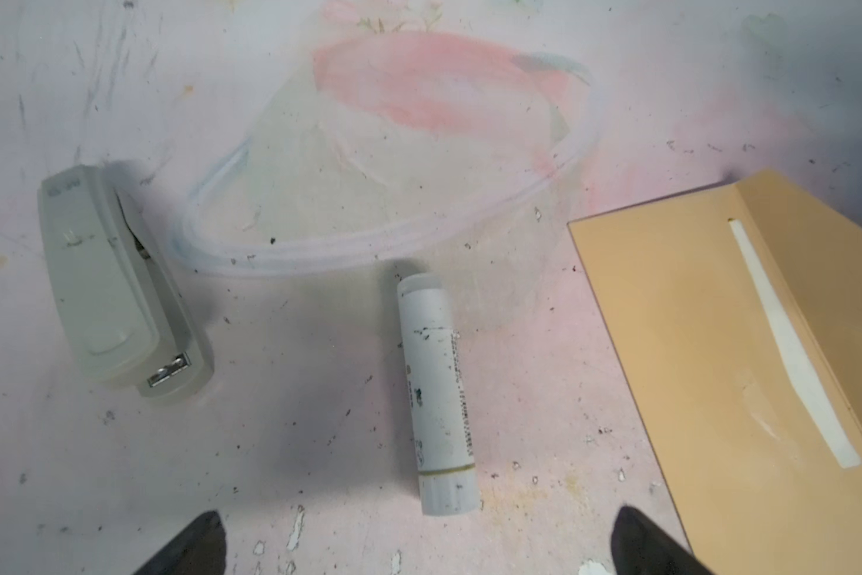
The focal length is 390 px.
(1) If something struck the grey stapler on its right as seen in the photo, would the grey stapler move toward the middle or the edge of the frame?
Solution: The edge
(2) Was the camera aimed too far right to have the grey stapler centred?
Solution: Yes
